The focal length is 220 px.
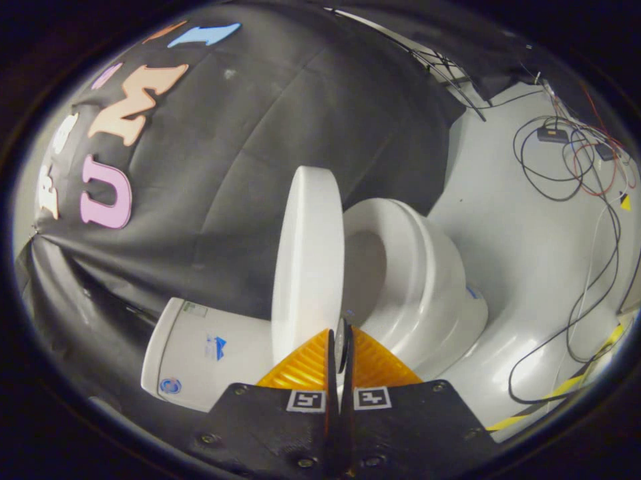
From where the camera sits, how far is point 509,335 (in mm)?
223

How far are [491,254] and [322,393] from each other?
1.438ft

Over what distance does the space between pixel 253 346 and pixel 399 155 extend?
722 millimetres

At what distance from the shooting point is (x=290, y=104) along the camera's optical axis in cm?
50.1

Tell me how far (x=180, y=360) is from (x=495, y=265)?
66.8cm

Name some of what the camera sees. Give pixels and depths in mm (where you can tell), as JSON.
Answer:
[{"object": "seat", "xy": [403, 233]}, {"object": "black cloth wall", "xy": [228, 167], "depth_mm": 577}, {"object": "pale floor", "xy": [521, 253], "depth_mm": 274}, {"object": "bowl", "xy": [441, 313]}, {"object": "toilet lid", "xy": [308, 260]}]

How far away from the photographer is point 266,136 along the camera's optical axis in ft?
1.790

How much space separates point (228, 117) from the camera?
0.501 meters

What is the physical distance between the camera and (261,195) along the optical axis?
2.079 feet

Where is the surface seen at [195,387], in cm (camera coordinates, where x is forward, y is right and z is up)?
(26.9, -25.1, -31.5)

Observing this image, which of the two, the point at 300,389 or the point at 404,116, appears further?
the point at 404,116

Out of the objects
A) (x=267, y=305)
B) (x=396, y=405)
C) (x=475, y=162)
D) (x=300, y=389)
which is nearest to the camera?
(x=396, y=405)

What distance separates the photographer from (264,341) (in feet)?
1.461

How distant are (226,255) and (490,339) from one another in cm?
78.6

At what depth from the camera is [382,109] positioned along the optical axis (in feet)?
1.721

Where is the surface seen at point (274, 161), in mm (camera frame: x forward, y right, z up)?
(587, -135, 259)

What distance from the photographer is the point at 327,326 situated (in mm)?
140

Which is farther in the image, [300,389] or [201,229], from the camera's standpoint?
[201,229]
